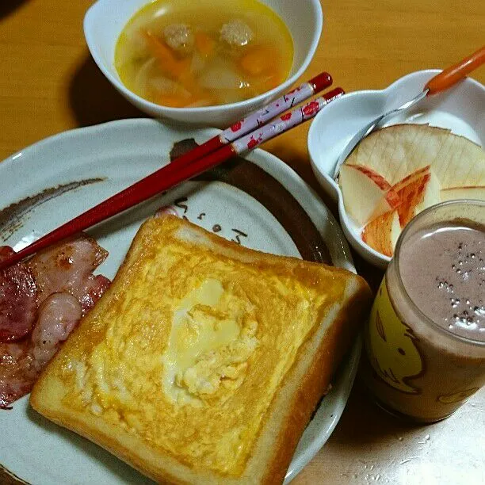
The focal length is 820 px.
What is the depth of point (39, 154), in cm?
45.5
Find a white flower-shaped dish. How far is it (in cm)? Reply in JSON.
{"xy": [376, 104], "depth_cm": 47.6}
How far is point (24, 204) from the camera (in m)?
0.45
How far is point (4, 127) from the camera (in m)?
0.49
